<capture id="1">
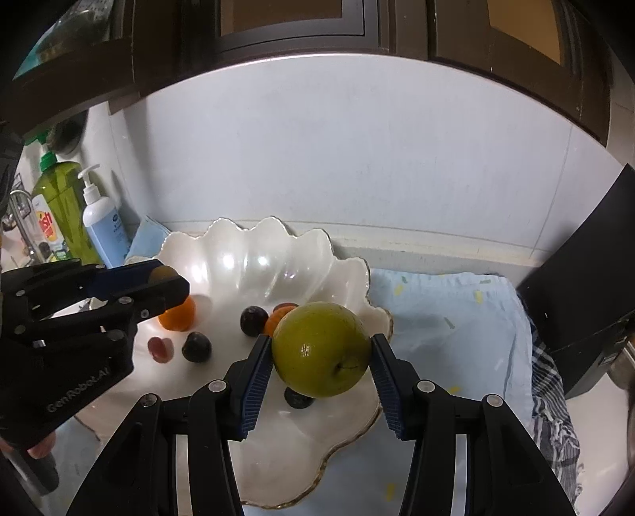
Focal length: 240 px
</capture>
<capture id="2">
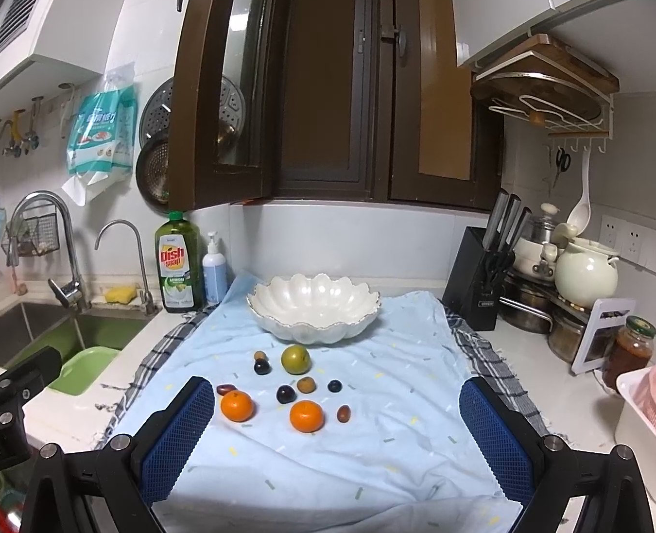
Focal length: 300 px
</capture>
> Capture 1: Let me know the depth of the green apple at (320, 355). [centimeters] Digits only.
9.5
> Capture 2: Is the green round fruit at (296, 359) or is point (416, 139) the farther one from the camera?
point (416, 139)
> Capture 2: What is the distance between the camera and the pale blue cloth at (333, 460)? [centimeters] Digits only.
30.1
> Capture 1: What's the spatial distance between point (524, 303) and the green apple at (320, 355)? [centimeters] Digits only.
29.0
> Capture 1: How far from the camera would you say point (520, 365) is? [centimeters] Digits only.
17.0
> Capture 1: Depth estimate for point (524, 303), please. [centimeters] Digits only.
23.0
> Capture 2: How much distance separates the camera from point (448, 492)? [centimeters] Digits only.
23.7
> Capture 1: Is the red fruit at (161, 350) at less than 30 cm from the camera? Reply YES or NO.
YES
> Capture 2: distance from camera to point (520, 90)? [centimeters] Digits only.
46.2
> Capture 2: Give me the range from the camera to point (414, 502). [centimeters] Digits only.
23.6
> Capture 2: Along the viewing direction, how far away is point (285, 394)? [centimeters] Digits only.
40.4
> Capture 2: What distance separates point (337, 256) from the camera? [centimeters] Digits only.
77.4
